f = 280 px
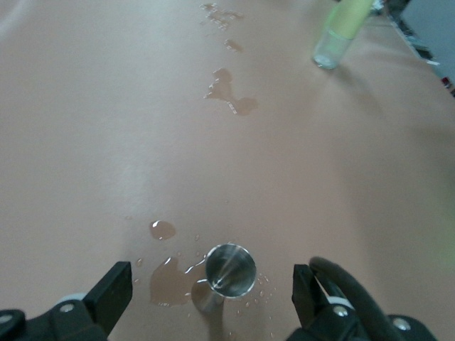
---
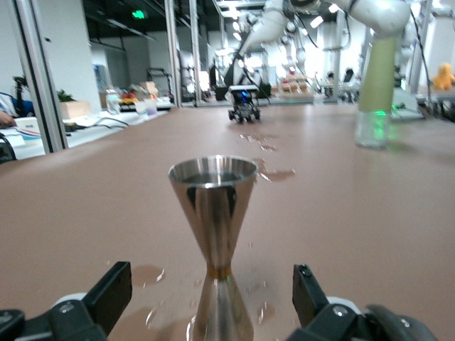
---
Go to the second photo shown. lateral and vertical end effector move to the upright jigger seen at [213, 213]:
Right: 0.2 cm; up: 4.4 cm
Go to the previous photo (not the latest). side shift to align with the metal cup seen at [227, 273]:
Right: 0.8 cm
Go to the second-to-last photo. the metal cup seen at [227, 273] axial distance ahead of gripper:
9.8 cm
